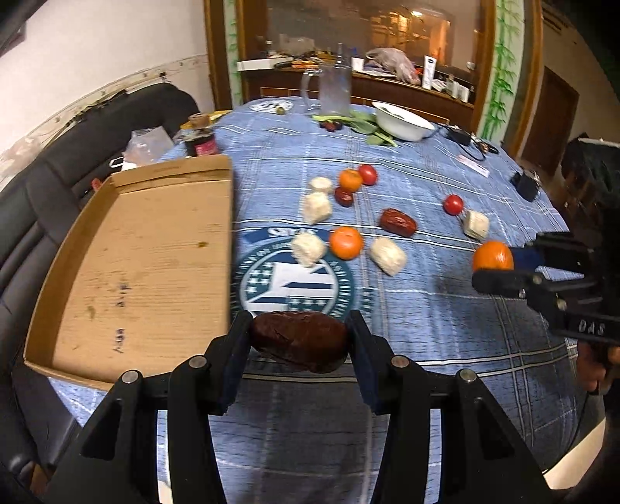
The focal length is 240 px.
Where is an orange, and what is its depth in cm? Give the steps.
Pixel: (345, 240)
Edge pixels: (334, 230), (358, 255)
Size in the image = √((358 − 334)² + (255 − 230)²) = 35 px
Actual size ≈ 3.2 cm
Distance = focal length × actual size / size in the image = 240 × 3.2 / 35 = 21.9 cm
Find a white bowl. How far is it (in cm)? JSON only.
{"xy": [401, 123], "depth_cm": 40.6}
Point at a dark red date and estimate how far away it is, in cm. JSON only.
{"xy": [397, 223], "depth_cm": 24.3}
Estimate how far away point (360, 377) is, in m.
0.083
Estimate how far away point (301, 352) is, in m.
0.093
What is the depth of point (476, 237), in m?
0.249
